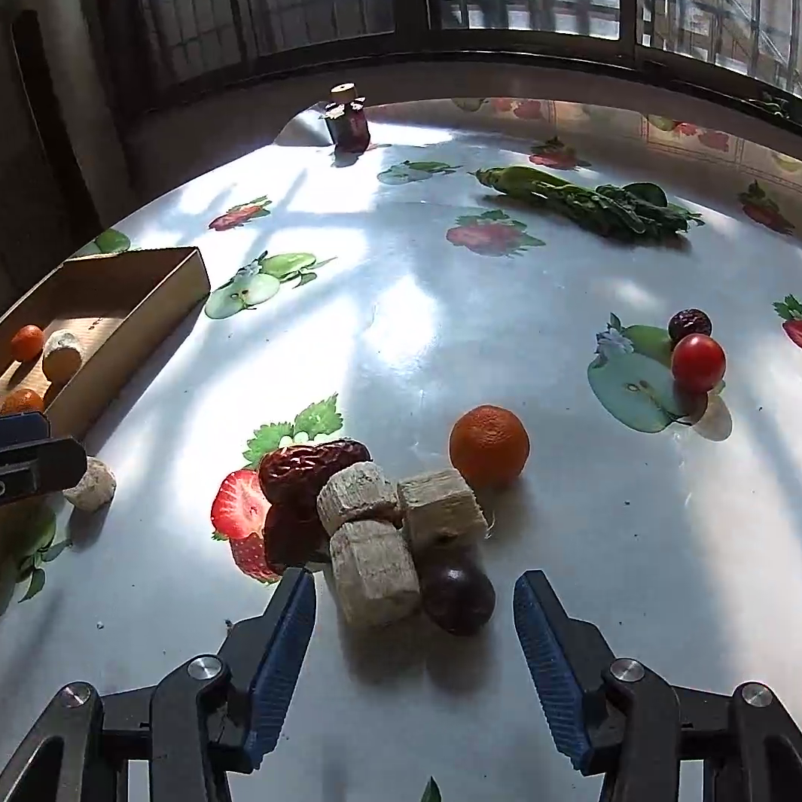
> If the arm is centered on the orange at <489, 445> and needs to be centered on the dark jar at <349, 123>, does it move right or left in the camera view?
left
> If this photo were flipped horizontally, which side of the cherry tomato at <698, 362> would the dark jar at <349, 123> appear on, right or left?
right
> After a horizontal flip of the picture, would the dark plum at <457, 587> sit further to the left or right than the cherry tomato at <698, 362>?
right
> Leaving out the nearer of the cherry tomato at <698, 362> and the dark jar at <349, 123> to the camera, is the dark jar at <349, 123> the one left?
yes
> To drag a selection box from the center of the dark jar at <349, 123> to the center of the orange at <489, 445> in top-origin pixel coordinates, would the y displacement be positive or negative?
positive
